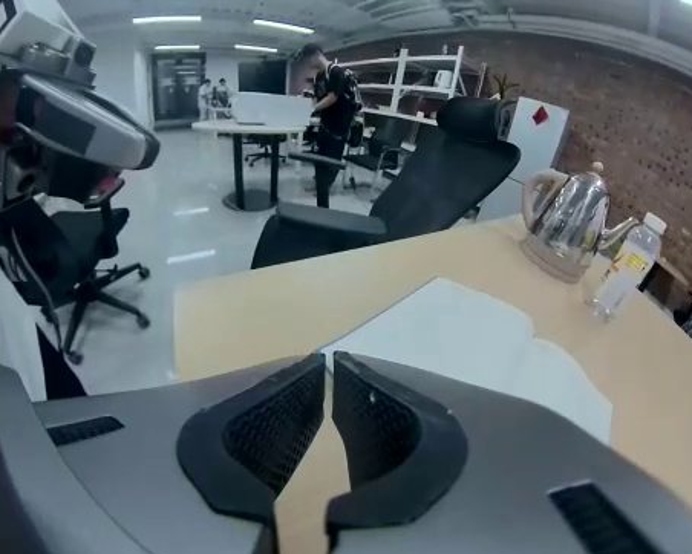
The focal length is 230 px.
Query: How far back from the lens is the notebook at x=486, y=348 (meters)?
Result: 0.234
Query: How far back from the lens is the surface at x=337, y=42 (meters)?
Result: 3.500
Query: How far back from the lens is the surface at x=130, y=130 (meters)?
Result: 0.082
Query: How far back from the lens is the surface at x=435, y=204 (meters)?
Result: 0.680
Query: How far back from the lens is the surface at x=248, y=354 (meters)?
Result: 0.186
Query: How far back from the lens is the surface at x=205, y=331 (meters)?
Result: 0.192
